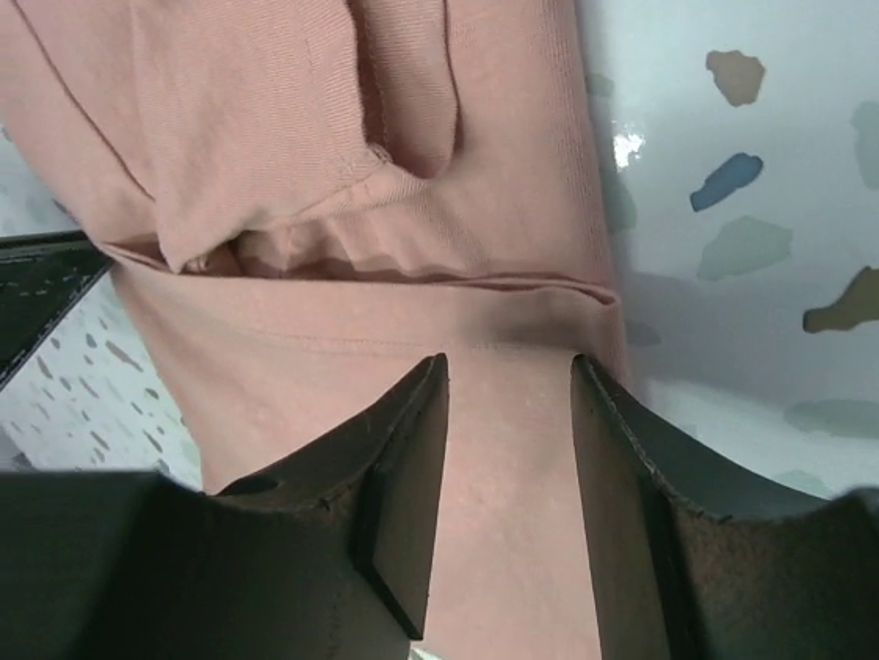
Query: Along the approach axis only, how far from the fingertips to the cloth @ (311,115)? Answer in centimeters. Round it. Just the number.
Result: 4
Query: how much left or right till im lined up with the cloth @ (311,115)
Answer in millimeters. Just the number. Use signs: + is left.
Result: +46
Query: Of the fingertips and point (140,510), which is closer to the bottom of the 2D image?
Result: point (140,510)
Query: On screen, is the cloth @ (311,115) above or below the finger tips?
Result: above
